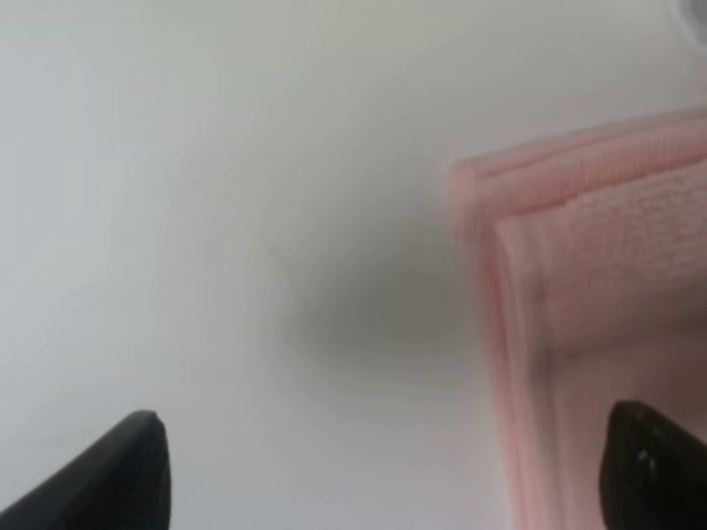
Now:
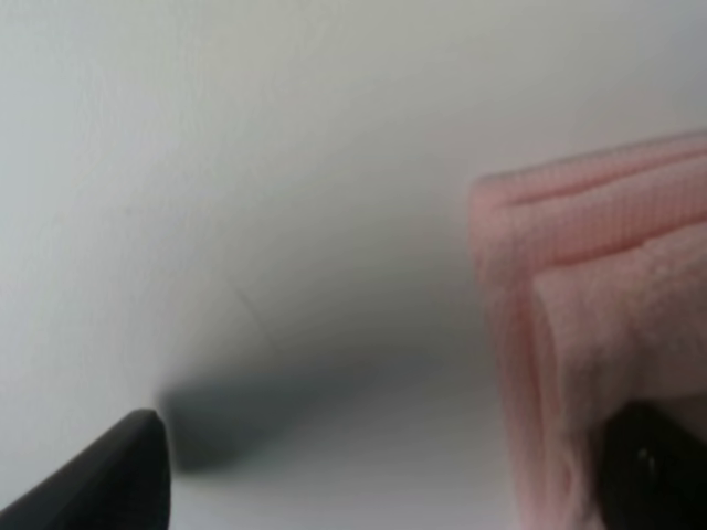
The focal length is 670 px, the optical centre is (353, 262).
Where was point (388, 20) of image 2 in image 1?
[386, 48]
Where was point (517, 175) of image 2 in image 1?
[482, 156]
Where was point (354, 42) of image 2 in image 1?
[362, 64]
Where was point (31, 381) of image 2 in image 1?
[118, 328]
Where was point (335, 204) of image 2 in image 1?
[350, 183]
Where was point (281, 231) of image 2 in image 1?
[310, 204]
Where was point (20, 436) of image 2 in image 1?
[106, 375]
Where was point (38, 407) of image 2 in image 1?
[122, 350]
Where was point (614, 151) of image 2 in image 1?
[550, 137]
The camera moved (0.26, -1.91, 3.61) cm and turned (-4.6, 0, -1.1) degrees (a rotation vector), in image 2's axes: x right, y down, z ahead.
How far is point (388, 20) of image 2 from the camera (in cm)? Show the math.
In image 1: (386, 48)
Lens distortion: small
With the camera's turn undone = (386, 48) rotated by (4.6, 0, 1.1) degrees = (392, -12)
Disparity in y = -12 - 20 = -32 px
Pixels from centre = -12 - 262 = -274 px
Depth = (focal length · move down - pixels from centre · move ahead) / disparity = (670 · (-1.91) - (-274) · 3.61) / (-32) = (-1279.7 - (-989.14)) / (-32) = -290.56 / (-32) = 9.1 cm
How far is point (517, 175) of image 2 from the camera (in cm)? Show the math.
In image 1: (482, 156)
Lens distortion: small
With the camera's turn undone = (482, 156) rotated by (4.6, 0, 1.1) degrees = (487, 103)
Disparity in y = 103 - 175 = -72 px
Pixels from centre = 103 - 262 = -159 px
Depth = (focal length · move down - pixels from centre · move ahead) / disparity = (670 · (-1.91) - (-159) · 3.61) / (-72) = (-1279.7 - (-573.99)) / (-72) = -705.71 / (-72) = 9.8 cm
